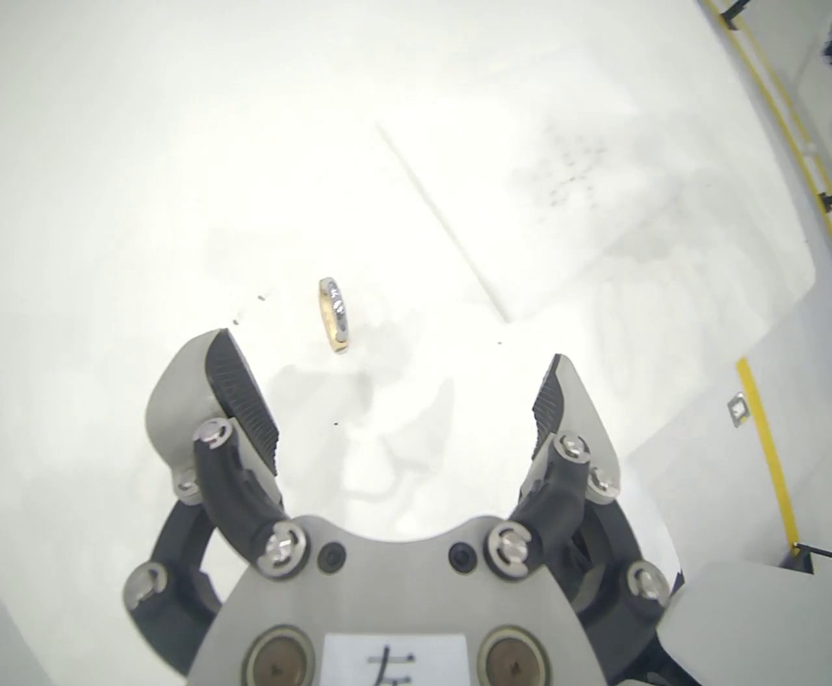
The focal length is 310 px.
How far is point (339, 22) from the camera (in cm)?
24.5
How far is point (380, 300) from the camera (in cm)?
23.8
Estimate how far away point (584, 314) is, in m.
0.288
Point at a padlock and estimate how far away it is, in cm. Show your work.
Position in the image: (334, 316)
Edges: (325, 278), (343, 351)
Span in pixels = sqrt((343 - 325)**2 + (351 - 278)**2) = 75 px
Real span ~ 5.3 cm
Distance = focal length * real span / span in pixels = 310 * 5.3 / 75 = 21.9 cm
